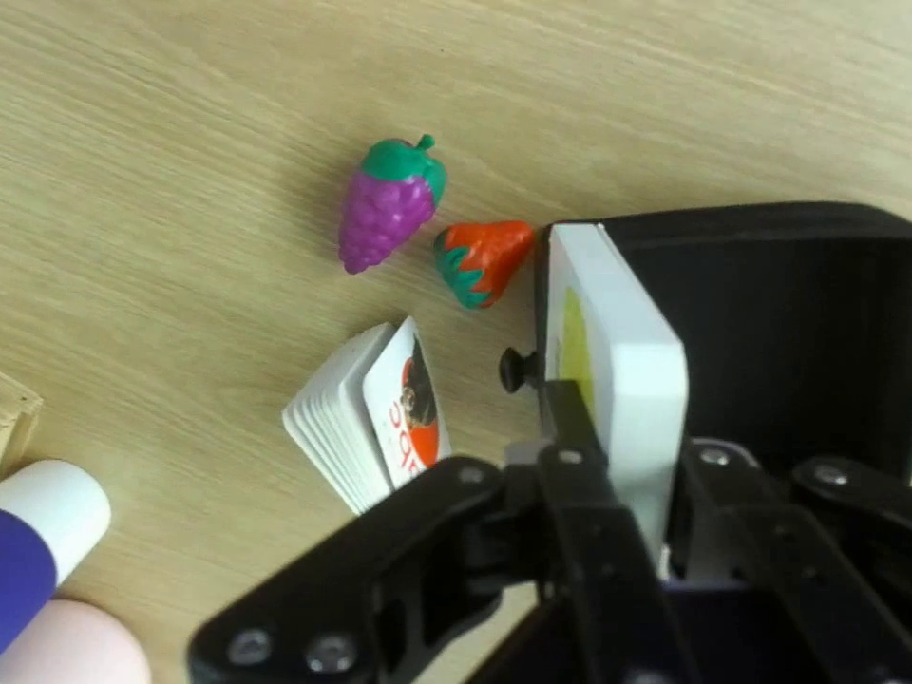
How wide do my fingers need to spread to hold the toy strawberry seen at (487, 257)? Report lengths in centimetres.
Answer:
4.4 cm or so.
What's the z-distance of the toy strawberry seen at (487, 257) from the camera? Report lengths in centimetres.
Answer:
I'd estimate 33.9 cm.
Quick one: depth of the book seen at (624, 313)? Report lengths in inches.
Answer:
Close to 5.8 in.
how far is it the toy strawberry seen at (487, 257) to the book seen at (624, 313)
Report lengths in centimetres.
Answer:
~19.6 cm
